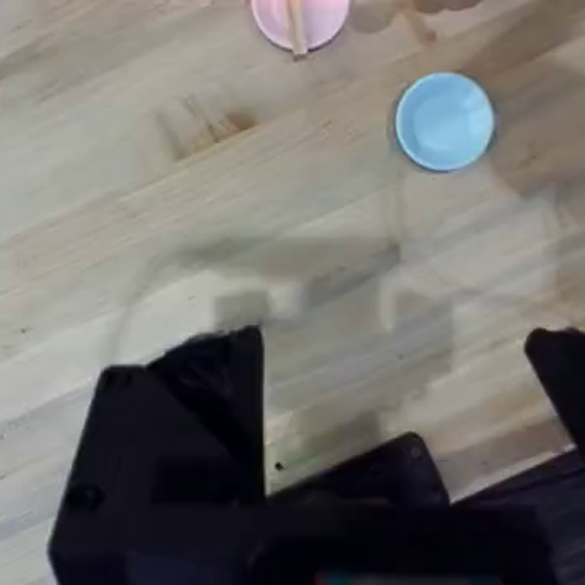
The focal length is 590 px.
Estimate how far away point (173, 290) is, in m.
0.497
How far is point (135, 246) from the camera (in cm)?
49.5
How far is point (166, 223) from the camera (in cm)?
49.4
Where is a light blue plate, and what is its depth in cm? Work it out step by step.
Location: (446, 111)
Opposite edges: (395, 121), (493, 121)
Size in pixels = 493 - 395 = 98 px
True size ≈ 8.0 cm
Depth = focal length * true size / size in pixels = 590 * 8.0 / 98 = 48.2 cm
